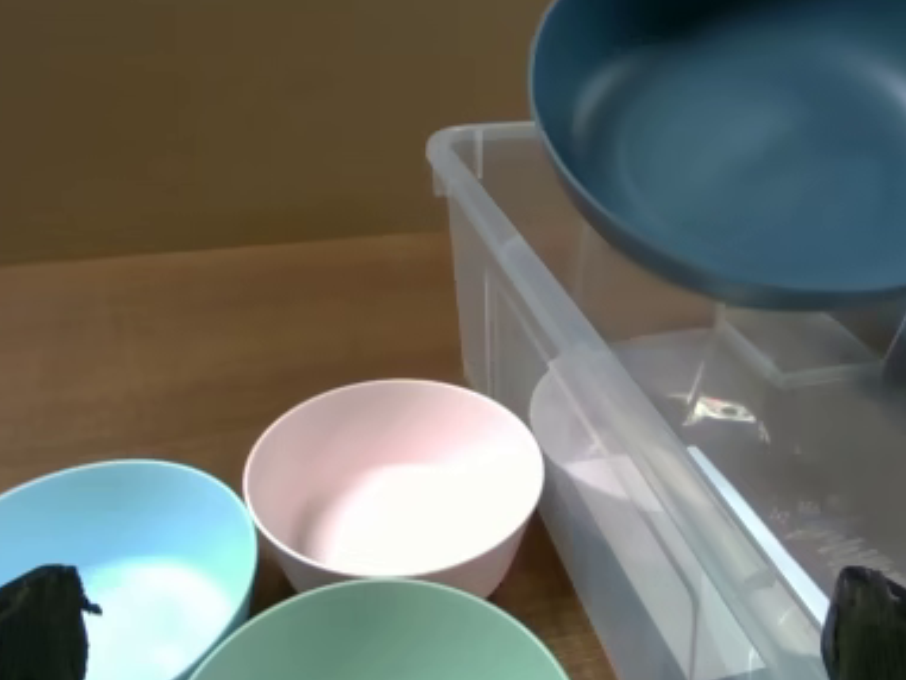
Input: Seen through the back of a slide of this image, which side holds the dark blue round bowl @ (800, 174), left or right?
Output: Left
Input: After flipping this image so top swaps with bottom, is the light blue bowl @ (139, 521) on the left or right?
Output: Left
